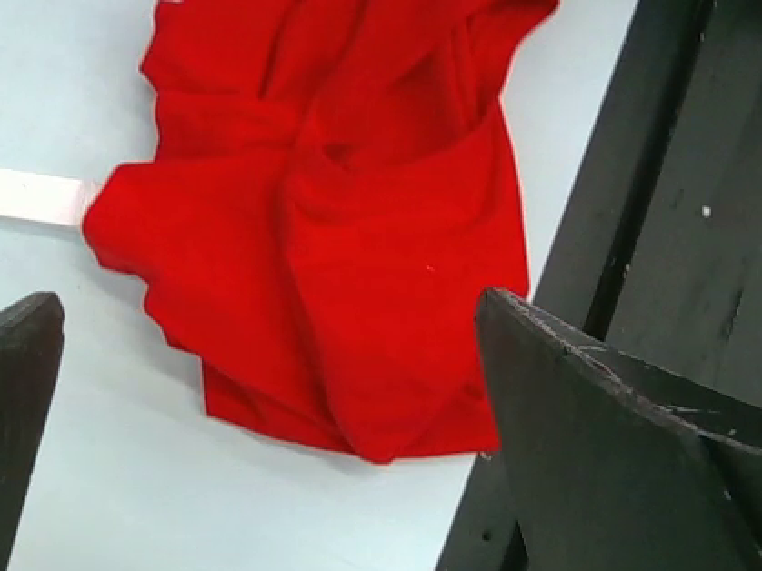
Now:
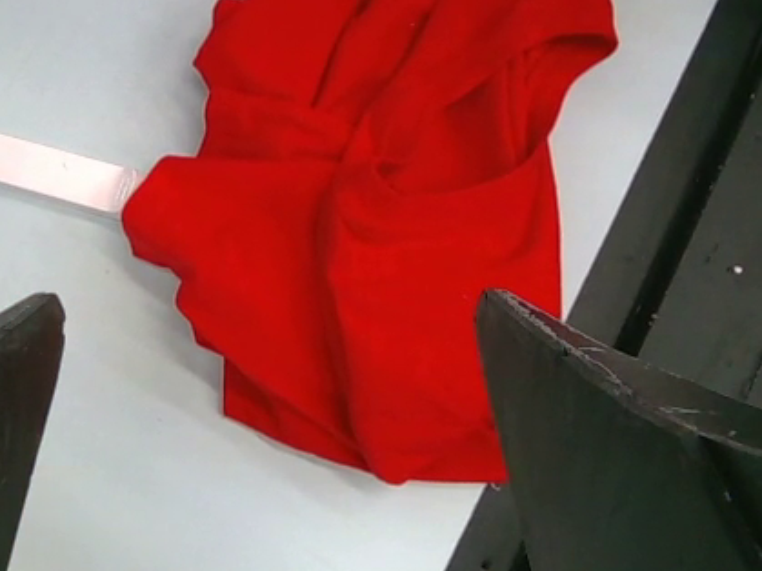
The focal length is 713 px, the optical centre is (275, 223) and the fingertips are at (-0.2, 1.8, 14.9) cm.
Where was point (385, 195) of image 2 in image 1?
[338, 175]
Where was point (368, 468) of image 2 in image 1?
[353, 451]
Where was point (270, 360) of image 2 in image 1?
[243, 355]
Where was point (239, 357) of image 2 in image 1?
[212, 355]
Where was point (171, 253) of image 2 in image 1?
[136, 259]
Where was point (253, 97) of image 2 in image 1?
[201, 95]
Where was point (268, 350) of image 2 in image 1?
[240, 344]
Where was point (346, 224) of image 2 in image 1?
[301, 209]
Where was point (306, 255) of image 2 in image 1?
[267, 245]
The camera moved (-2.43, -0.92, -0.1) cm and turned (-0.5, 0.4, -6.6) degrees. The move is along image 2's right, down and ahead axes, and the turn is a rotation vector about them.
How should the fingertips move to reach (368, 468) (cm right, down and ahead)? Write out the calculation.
Match in image 1: (353, 451)
Lens distortion: small
Corrected for the turn = (353, 451) rotated by (0.5, -0.4, 6.6) degrees = (322, 451)
Shift in x = 322 - 368 = -46 px
Pixels from centre = 322 - 275 = 47 px
Depth = (focal length · move right - pixels from centre · move ahead) / shift = (713 · (-2.43) - 47 · (-0.1)) / (-46) = (-1732.59 - (-4.7)) / (-46) = -1727.89 / (-46) = 37.6 cm
Right of the camera = (x - centre x) · depth / focal length = (368 - 275) · 37.6 / 713 = 4.9 cm
Down from the camera = (y - centre y) · depth / focal length = (468 - 223) · 37.6 / 713 = 12.9 cm
Offset = (right, down, depth) - fingertips = (4.9, 12.9, 37.6) - (-0.2, 1.8, 14.9) = (5.1, 11.1, 22.7) cm
Would the fingertips close on that exact spot? no
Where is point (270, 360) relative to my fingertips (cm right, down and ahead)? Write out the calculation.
Match in image 1: (243, 355)
Lens distortion: small
Corrected for the turn = (243, 355) rotated by (0.5, -0.4, 6.6) degrees = (223, 344)
Shift in x = 223 - 270 = -47 px
Pixels from centre = 223 - 275 = -52 px
Depth = (focal length · move right - pixels from centre · move ahead) / shift = (713 · (-2.43) - (-52) · (-0.1)) / (-47) = (-1732.59 - 5.2) / (-47) = -1737.79 / (-47) = 37.0 cm
Right of the camera = (x - centre x) · depth / focal length = (270 - 275) · 37.0 / 713 = -0.3 cm
Down from the camera = (y - centre y) · depth / focal length = (360 - 223) · 37.0 / 713 = 7.1 cm
Offset = (right, down, depth) - fingertips = (-0.3, 7.1, 37.0) - (-0.2, 1.8, 14.9) = (-0.1, 5.3, 22.1) cm
Would the fingertips close on that exact spot? no
